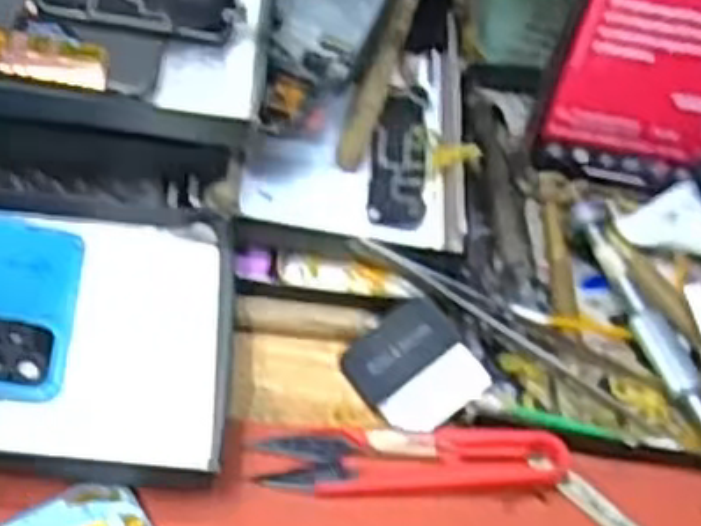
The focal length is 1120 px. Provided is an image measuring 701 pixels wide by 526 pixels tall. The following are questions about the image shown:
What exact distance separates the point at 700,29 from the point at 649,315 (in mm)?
105

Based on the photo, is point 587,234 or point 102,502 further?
point 587,234

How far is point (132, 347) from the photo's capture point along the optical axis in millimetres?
366

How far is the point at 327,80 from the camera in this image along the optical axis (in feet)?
1.35

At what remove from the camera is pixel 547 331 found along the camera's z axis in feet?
1.33

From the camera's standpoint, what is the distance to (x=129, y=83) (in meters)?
0.36

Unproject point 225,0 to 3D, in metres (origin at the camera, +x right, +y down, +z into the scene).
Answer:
(-0.044, -0.090, 0.387)

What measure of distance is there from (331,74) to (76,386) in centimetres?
14.6

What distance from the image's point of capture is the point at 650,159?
1.497 ft

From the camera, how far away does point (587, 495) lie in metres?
0.38

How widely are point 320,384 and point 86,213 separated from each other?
103mm

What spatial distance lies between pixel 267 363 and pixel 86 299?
68 millimetres

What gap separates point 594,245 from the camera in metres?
0.43

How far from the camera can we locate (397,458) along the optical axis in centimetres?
37.3

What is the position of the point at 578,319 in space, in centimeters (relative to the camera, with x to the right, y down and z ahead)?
(7.9, 2.1, 42.5)

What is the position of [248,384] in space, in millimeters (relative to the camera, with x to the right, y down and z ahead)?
(-36, 42, 392)

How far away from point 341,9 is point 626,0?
9.9cm

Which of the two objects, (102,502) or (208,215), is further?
(208,215)

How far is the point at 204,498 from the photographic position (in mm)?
351
